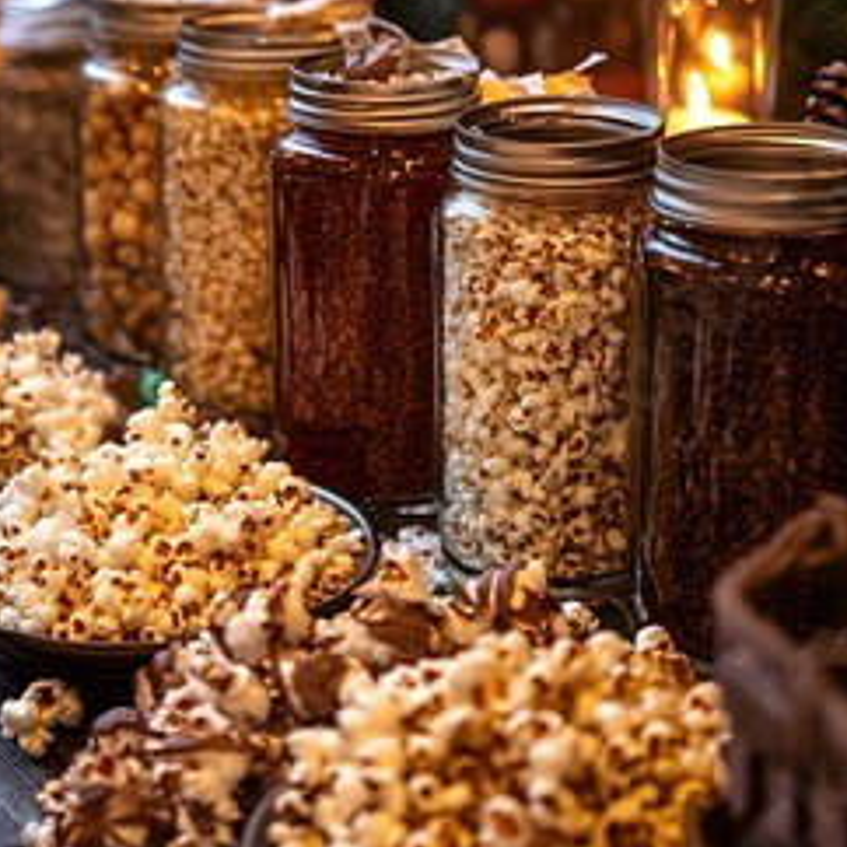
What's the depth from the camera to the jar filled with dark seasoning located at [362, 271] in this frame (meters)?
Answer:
1.4
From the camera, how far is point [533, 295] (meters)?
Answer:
1.3
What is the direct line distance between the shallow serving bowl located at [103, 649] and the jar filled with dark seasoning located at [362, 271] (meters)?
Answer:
0.2
